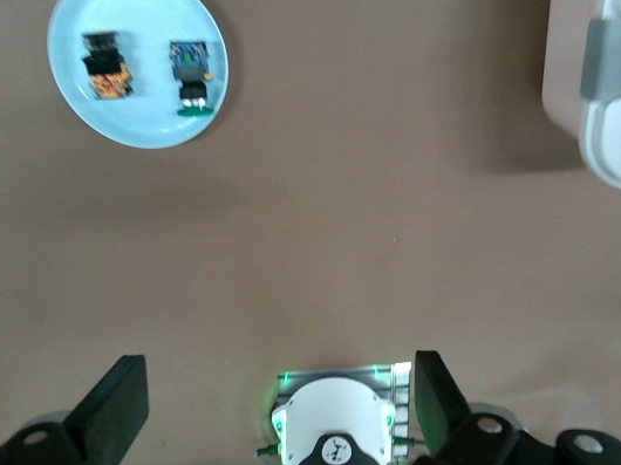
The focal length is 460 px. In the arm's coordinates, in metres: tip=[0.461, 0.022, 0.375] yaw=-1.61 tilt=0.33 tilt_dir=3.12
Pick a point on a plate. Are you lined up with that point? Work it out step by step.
Plate: pixel (145, 6)
Spot straight below the gripper: (300, 110)
Gap right in the picture: about -0.157 m
Gap up in the picture: about 0.114 m
Picture right, in the arm's axes = (cos(yaw), sin(yaw)) = (cos(-1.61), sin(-1.61)) = (-0.039, -0.999)
Picture up, in the arm's axes = (-sin(yaw), cos(yaw)) = (0.999, -0.039)
Move = gap right * picture right + gap up * picture up = -0.157 * (-0.039, -0.999) + 0.114 * (0.999, -0.039) = (0.120, 0.152) m
Goal = tip + move = (0.461, 0.022) + (0.120, 0.152) = (0.581, 0.174) m
Distance to move = sqrt(0.120^2 + 0.152^2) = 0.194 m
Lined up (within 0.02 m)? 0.194 >= 0.02, so no
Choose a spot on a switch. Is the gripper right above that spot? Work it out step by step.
Switch: pixel (109, 69)
Spot straight below the gripper: (300, 110)
Gap right in the picture: about -0.195 m
Gap up in the picture: about 0.054 m
Picture right, in the arm's axes = (cos(yaw), sin(yaw)) = (cos(-1.61), sin(-1.61)) = (-0.039, -0.999)
Picture up, in the arm's axes = (-sin(yaw), cos(yaw)) = (0.999, -0.039)
Move = gap right * picture right + gap up * picture up = -0.195 * (-0.039, -0.999) + 0.054 * (0.999, -0.039) = (0.062, 0.193) m
Goal = tip + move = (0.461, 0.022) + (0.062, 0.193) = (0.523, 0.215) m
Distance to move = sqrt(0.062^2 + 0.193^2) = 0.203 m
Lined up (within 0.02 m)? 0.203 >= 0.02, so no
